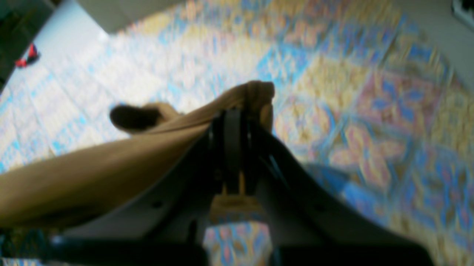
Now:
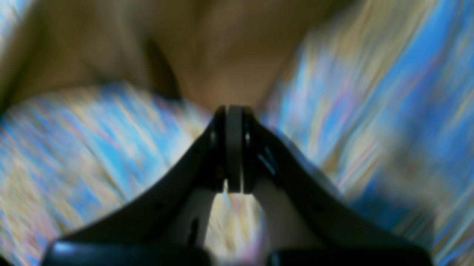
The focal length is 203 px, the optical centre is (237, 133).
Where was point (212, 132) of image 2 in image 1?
on the gripper
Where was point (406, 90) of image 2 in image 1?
hidden
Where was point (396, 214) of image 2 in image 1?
out of view
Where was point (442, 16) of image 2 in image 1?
hidden
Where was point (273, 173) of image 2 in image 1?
on the gripper
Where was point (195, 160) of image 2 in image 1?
on the gripper
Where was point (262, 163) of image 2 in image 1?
on the gripper
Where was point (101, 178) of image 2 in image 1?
out of view
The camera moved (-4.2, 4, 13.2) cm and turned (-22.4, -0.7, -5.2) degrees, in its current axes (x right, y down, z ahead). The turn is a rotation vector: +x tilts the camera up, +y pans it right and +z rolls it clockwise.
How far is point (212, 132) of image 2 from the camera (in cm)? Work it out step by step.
Match in image 1: it moves with the camera, so can't triangulate
Depth ≈ 9.2 cm
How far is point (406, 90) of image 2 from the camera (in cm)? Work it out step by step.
Match in image 1: hidden, so can't triangulate
Depth ≈ 12.1 cm
